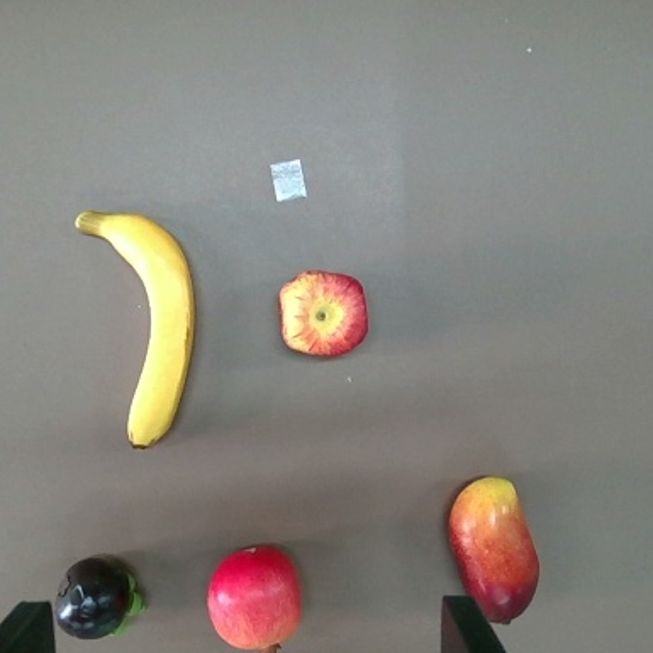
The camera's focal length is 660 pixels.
- In which direction, leftward or rightward from the camera, would a sideways sweep of the apple at (324, 307) bring it into contact with the banana at (143, 243)?
- leftward
- If air were blown at the banana at (143, 243) from the outside inward toward the photo's middle, which way would the banana at (143, 243) be pushed, left or right?
- right
